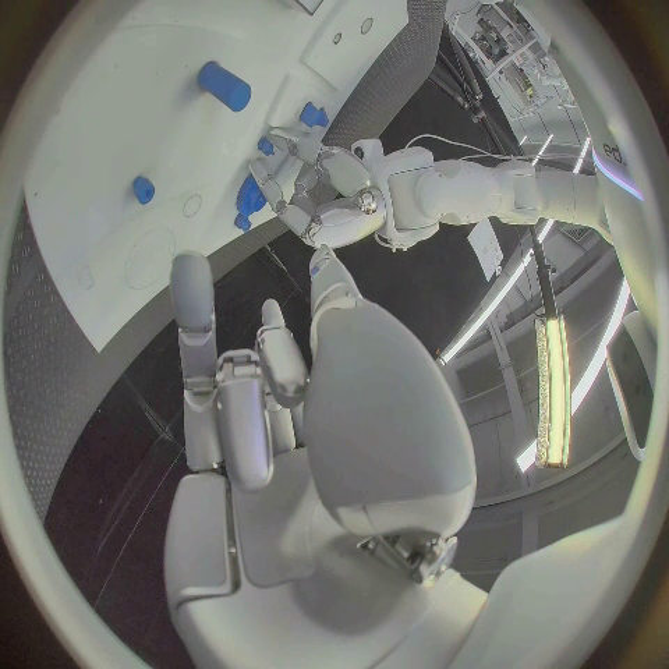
The spot at (463, 247) and the spot at (220, 147): which of them is farther from the lens? The spot at (463, 247) is more distant.
Compare the depth of the spot at (177, 456) and the spot at (198, 194); which is closer to the camera? Pretty sure it's the spot at (198, 194).
closer one? the spot at (227, 285) / the spot at (475, 269) The spot at (227, 285) is nearer.
please estimate depth for the spot at (473, 247)
[centimetres] 89.1 cm.
